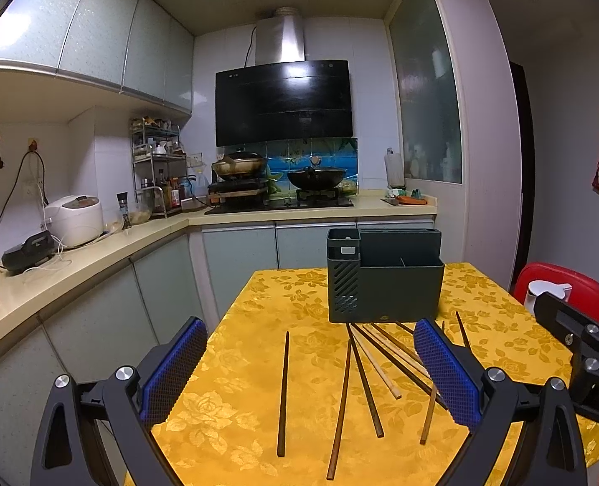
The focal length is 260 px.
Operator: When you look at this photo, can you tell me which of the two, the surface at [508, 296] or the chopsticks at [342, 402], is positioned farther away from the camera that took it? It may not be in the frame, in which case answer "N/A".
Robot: The surface at [508, 296]
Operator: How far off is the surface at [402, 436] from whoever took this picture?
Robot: 209 millimeters
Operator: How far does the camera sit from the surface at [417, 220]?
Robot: 1106 millimeters
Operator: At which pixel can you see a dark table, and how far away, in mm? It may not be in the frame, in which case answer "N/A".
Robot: N/A
